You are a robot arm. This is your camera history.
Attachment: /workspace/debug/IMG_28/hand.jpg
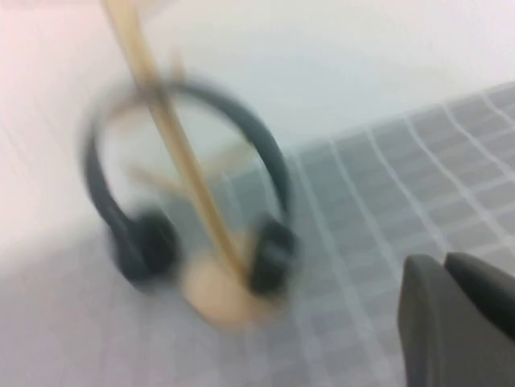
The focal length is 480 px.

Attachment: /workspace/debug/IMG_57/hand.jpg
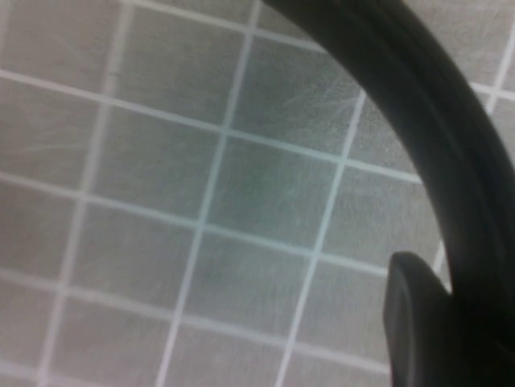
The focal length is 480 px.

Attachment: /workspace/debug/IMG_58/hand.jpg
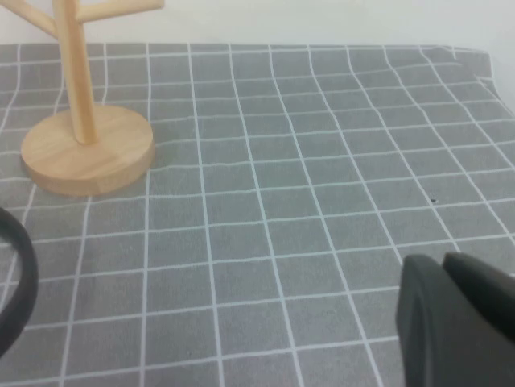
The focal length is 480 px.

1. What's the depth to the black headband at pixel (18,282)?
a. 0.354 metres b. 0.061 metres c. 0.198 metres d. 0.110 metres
a.
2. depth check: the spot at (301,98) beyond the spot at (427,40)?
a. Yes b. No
b.
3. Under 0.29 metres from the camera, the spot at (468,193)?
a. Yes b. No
b.
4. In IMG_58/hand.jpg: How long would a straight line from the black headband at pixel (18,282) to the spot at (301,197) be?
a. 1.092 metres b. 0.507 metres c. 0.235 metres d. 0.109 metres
c.
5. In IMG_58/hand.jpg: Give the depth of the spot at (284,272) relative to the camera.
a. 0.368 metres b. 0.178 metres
a.
